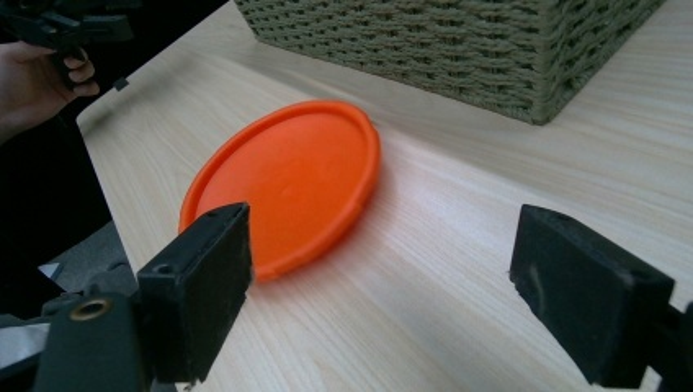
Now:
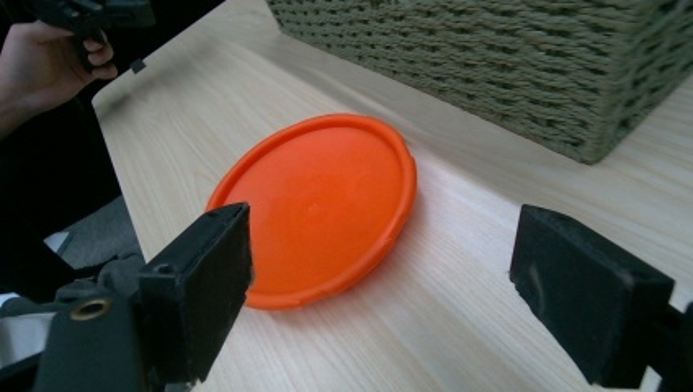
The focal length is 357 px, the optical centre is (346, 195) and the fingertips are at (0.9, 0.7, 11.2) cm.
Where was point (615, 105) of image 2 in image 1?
[552, 61]
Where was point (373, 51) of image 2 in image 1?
[340, 45]
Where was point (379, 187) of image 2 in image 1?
[347, 163]
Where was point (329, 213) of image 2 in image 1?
[301, 192]
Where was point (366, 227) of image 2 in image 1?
[336, 200]
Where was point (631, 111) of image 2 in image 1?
[572, 72]
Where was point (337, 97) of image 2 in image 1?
[309, 91]
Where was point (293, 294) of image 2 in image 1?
[268, 265]
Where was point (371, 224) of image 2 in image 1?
[341, 197]
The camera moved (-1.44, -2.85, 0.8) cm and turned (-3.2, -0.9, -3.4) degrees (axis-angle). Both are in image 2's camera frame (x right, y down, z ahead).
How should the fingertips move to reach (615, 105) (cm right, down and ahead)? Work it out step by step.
In image 1: (552, 61)
Lens distortion: small
Without the rotation = (552, 61) rotated by (3.2, 0.9, 3.4) degrees = (573, 50)
Parallax in y = 50 - 105 = -55 px
Pixels from centre = 50 - 195 = -145 px
Depth = (focal length * move down - pixels from centre * move ahead) / parallax = (357 * (-2.85) - (-145) * 0.8) / (-55) = (-1017.45 - (-116)) / (-55) = -901.45 / (-55) = 16.4 cm
Right of the camera ~ 12.5 cm
Down from the camera ~ -4.2 cm
From the fingertips = (right, down, depth) - fingertips = (12.5, -4.2, 16.4) - (0.9, 0.7, 11.2) = (11.6, -4.9, 5.2) cm
Would closing now pinch that exact spot? no
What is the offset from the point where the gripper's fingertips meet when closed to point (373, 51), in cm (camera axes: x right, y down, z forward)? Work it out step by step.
In image 1: (340, 45)
Lens distortion: small
Without the rotation = (340, 45) rotated by (3.2, 0.9, 3.4) degrees = (355, 21)
Parallax in y = 21 - 51 = -30 px
Pixels from centre = 21 - 195 = -174 px
Depth = (focal length * move down - pixels from centre * move ahead) / parallax = (357 * (-2.85) - (-174) * 0.8) / (-30) = (-1017.45 - (-139.2)) / (-30) = -878.25 / (-30) = 29.3 cm
Right of the camera ~ 2.3 cm
Down from the camera ~ -12.0 cm
From the fingertips = (right, down, depth) - fingertips = (2.3, -12.0, 29.3) - (0.9, 0.7, 11.2) = (1.4, -12.7, 18.1) cm
Would closing now pinch that exact spot? no
